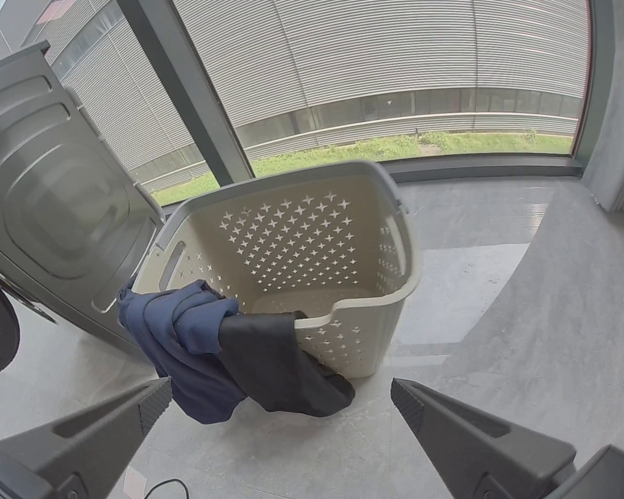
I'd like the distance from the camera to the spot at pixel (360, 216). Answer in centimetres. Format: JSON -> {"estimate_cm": 41.5}
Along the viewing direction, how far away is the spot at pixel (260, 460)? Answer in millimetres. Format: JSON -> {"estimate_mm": 375}
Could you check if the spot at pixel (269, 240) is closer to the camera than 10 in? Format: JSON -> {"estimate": false}
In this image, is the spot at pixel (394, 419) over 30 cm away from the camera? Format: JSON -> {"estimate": true}
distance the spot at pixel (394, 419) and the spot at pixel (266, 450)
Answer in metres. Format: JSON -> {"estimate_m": 0.265}
